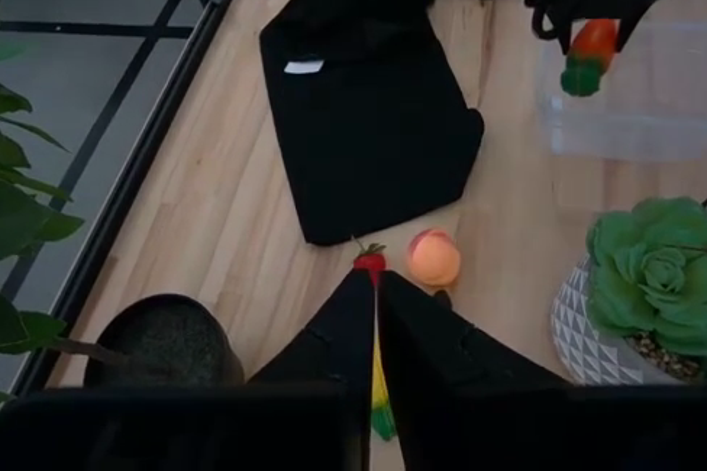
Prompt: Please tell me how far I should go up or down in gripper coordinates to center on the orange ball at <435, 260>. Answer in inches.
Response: 5.0 down

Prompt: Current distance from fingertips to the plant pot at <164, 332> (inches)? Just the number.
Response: 13.2

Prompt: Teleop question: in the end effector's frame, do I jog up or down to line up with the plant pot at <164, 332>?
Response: down

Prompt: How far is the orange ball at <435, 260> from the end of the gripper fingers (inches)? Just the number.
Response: 12.8

